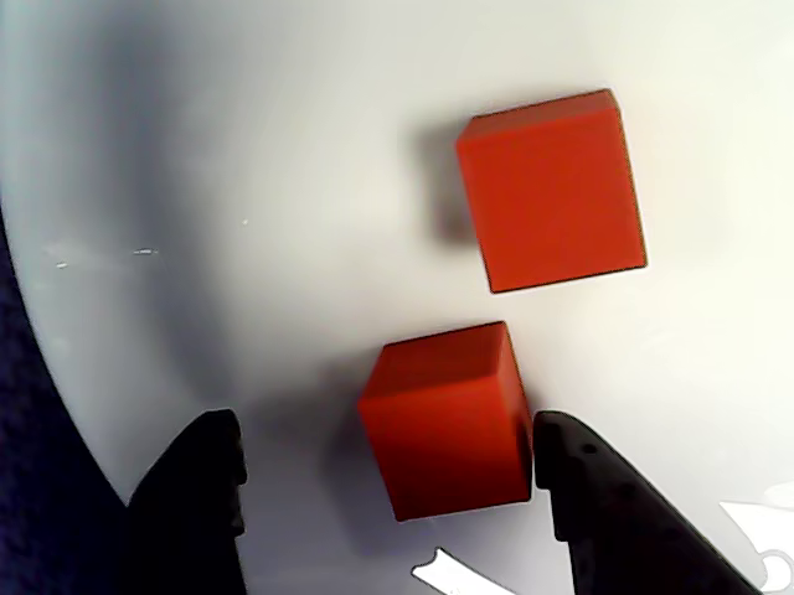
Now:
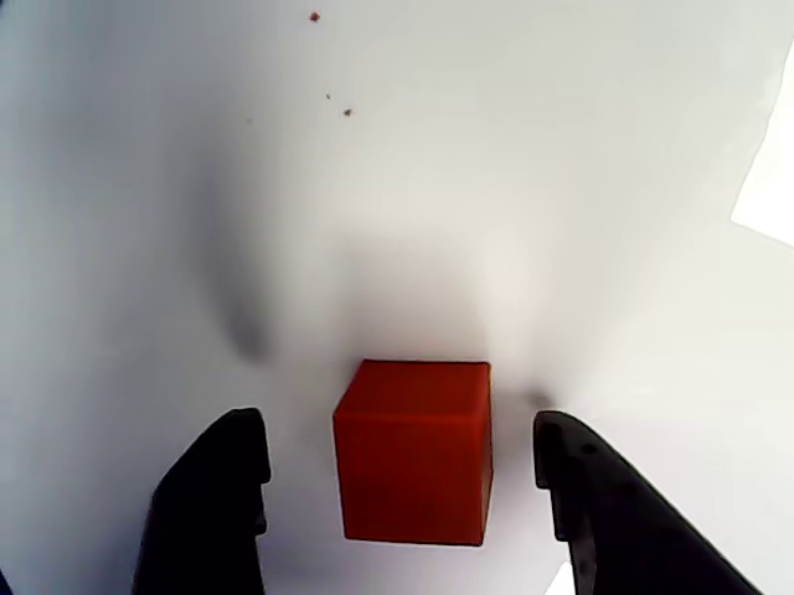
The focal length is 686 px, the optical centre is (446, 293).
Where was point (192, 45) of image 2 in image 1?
out of view
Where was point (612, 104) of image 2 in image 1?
out of view
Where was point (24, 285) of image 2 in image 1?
[81, 169]
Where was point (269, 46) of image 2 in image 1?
out of view
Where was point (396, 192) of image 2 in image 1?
out of view
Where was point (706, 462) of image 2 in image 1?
out of view
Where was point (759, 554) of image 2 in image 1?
out of view
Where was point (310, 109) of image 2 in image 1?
out of view
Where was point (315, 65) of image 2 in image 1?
out of view
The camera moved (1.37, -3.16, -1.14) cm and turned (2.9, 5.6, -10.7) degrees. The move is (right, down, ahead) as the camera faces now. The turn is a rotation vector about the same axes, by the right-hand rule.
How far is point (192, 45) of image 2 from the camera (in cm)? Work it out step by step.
Match in image 1: out of view, so can't triangulate
Depth ≈ 10.5 cm
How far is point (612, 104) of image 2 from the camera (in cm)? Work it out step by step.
Match in image 1: out of view, so can't triangulate
Depth ≈ 10.1 cm
